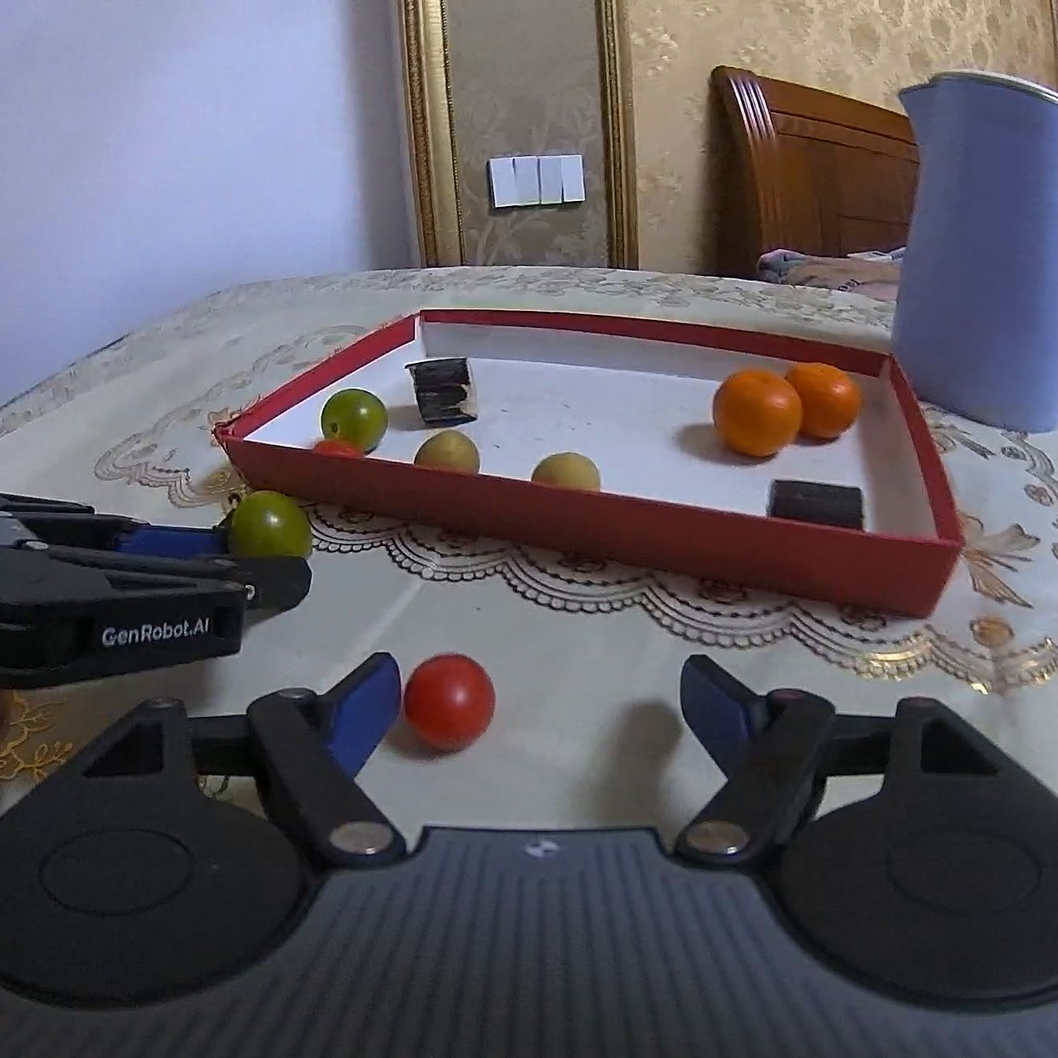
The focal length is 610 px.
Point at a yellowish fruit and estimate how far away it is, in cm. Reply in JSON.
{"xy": [567, 468], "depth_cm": 24.0}
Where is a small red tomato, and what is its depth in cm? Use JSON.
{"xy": [450, 692], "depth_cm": 15.4}
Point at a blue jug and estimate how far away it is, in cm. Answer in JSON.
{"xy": [993, 332], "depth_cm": 29.3}
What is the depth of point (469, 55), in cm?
81.0
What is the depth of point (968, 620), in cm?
18.2
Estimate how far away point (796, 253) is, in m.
1.098
